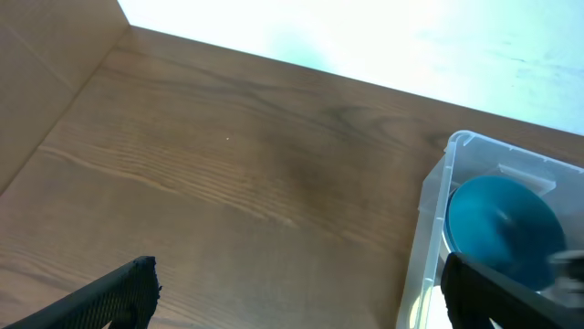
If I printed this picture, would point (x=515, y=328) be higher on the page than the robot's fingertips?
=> No.
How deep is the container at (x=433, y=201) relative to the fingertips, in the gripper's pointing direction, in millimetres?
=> About 294 mm along the axis.
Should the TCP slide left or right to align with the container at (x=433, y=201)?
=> That's right.
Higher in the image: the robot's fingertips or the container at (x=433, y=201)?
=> The container at (x=433, y=201) is higher in the image.
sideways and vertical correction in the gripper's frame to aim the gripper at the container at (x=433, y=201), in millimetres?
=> Go 205 mm to the right and 166 mm down.
